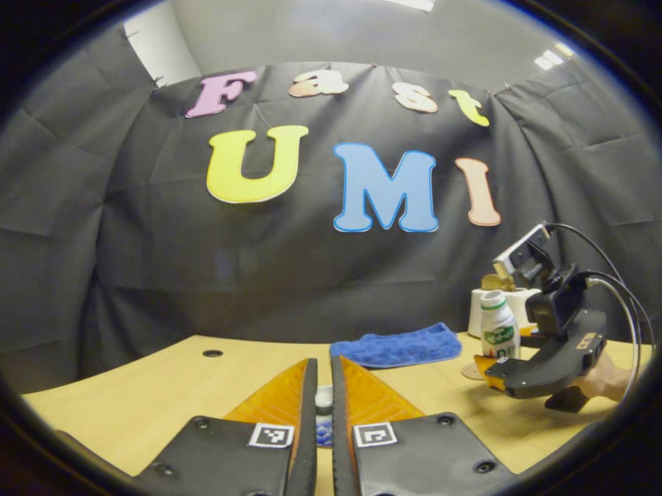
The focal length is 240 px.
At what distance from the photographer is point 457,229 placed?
0.75 m

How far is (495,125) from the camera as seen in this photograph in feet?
2.60

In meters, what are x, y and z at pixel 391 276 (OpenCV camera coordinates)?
(0.186, 0.098, 0.724)

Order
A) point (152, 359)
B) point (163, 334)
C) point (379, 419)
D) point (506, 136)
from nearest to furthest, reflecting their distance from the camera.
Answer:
point (379, 419), point (152, 359), point (163, 334), point (506, 136)

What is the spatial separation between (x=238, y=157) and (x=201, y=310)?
578 mm

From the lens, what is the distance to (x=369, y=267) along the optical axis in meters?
0.72

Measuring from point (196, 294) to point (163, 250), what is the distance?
0.669 feet

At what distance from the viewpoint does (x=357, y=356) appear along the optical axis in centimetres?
51.3

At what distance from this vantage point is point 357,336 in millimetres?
710

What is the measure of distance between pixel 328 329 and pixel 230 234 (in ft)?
1.46

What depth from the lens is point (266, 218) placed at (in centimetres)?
70.1

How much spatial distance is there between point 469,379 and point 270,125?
101.3cm

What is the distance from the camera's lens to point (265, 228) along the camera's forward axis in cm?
69.9

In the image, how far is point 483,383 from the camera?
13.03 inches

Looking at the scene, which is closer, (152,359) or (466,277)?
(152,359)

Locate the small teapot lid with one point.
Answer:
[324, 400]

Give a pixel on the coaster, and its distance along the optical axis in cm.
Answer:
(469, 371), 39.8 cm

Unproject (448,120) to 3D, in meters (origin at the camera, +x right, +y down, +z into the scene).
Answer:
(0.501, -0.618, 0.791)

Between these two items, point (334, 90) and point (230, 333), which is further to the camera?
point (334, 90)
